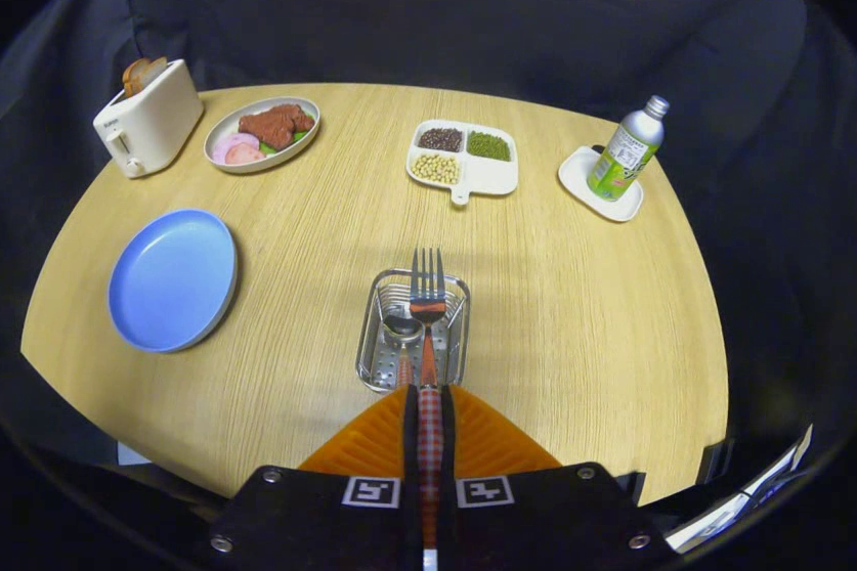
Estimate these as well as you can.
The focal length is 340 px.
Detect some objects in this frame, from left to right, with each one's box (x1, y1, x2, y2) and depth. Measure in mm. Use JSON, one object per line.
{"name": "blue plate", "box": [109, 210, 238, 352], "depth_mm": 314}
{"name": "plate of food", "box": [205, 96, 320, 174], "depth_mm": 439}
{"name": "brown meat", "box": [239, 106, 294, 150], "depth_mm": 441}
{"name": "white divided tray", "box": [405, 120, 518, 206], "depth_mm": 420}
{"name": "plate of food", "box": [405, 120, 518, 206], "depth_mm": 434}
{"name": "green bottle", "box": [587, 95, 669, 202], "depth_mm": 321}

